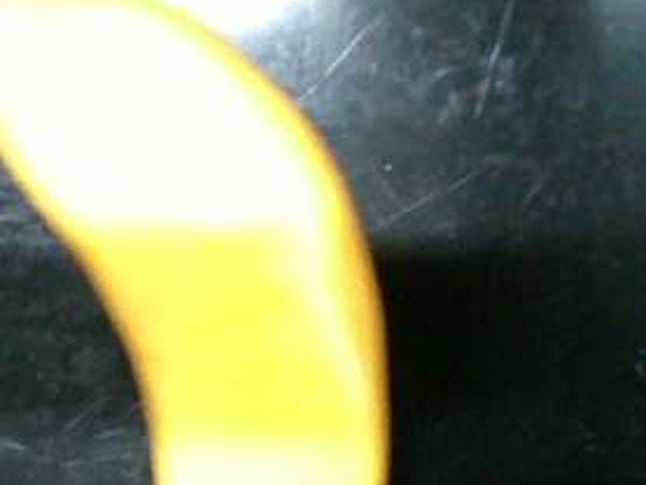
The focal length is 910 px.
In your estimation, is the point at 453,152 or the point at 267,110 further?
the point at 453,152

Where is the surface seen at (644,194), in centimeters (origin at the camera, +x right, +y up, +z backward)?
(5.3, 0.8, -16.3)

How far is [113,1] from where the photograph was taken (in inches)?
4.39

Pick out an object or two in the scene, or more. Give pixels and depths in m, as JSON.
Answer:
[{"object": "banana", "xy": [211, 467], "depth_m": 0.108}]

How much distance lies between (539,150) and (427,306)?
32 mm

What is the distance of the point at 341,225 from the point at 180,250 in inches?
0.73

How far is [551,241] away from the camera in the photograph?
0.530ft

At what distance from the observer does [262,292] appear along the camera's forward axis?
104 millimetres

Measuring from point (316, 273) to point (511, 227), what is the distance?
66 mm

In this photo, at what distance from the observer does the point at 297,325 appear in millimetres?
105

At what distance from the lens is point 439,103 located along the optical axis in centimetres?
15.7

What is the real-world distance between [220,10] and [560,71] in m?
0.057

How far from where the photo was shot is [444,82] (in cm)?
15.6

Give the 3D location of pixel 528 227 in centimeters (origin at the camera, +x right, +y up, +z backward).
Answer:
(3.4, 0.2, -16.1)

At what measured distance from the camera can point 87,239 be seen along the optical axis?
0.107m

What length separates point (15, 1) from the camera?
0.115m

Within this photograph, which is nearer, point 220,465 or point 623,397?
point 220,465
